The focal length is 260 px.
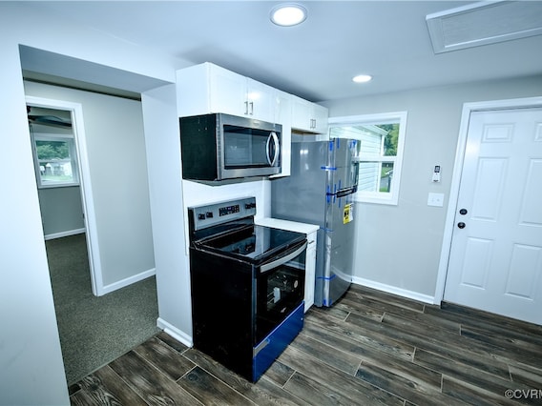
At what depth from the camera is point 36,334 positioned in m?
1.30

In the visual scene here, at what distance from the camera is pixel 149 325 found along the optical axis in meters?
2.44

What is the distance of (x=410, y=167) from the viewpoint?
2894 millimetres

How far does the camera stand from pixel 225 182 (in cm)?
219

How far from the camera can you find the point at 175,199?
6.48ft

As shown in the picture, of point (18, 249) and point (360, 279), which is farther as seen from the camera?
point (360, 279)

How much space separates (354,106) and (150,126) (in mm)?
2273

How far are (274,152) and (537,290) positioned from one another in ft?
9.50

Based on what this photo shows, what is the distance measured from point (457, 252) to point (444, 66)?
1.91 m

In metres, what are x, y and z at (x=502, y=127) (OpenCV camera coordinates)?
(2.18, -0.72, 2.53)

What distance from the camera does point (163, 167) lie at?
6.56ft

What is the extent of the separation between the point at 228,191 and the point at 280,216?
0.79 metres

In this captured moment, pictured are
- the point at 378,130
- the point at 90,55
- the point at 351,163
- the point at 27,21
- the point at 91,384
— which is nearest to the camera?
the point at 27,21

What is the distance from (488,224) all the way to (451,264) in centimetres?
55

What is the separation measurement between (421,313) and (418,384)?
104cm

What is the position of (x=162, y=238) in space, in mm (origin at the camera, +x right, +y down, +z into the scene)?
(-949, 312, 2184)

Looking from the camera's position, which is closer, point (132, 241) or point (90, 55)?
point (90, 55)

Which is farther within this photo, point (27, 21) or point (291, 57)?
point (291, 57)

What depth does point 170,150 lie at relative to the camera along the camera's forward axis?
1.92 meters

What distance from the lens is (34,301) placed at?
50.3 inches

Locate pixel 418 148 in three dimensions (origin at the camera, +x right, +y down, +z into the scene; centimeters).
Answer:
(158, -59, 283)

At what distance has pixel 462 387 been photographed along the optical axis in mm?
1894

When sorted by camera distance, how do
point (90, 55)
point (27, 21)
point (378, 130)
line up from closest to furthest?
point (27, 21), point (90, 55), point (378, 130)
